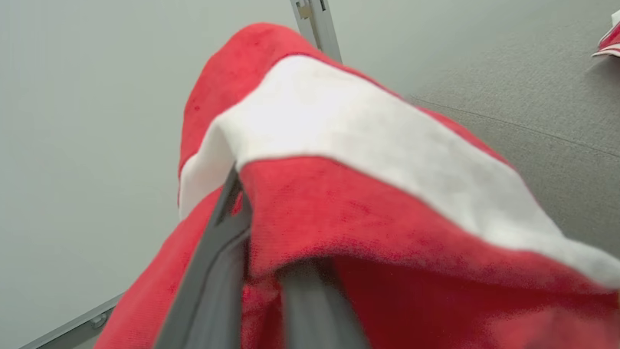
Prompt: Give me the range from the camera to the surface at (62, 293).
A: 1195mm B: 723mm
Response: B

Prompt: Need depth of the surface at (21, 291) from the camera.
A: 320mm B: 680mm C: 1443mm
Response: B

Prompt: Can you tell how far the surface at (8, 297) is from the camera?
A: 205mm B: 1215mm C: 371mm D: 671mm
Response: D

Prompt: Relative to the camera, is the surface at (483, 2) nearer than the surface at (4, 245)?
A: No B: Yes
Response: A

